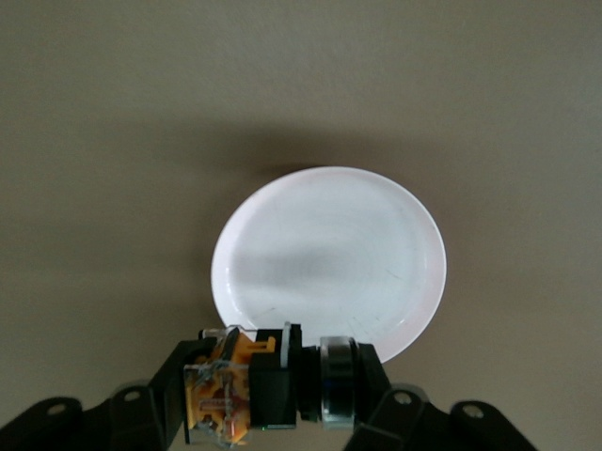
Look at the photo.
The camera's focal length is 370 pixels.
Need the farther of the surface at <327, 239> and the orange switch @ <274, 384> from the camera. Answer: The surface at <327, 239>
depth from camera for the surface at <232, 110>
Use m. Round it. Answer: 0.26 metres
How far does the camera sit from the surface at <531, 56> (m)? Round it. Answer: 0.26 metres
